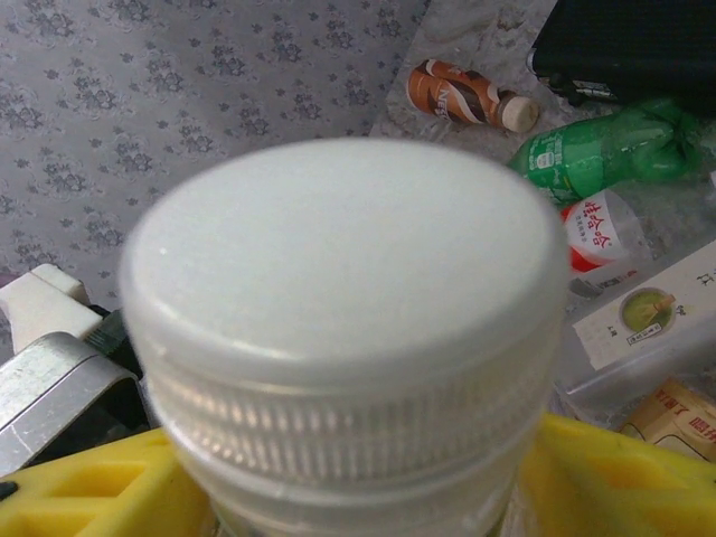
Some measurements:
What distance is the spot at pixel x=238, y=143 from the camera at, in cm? 64.8cm
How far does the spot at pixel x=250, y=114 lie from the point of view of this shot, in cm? 64.0cm
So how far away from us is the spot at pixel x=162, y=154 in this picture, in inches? 23.9in
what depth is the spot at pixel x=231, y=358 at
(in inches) 1.8in
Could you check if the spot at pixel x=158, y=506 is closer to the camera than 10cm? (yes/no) Yes
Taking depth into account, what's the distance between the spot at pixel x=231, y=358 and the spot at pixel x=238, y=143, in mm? 654mm
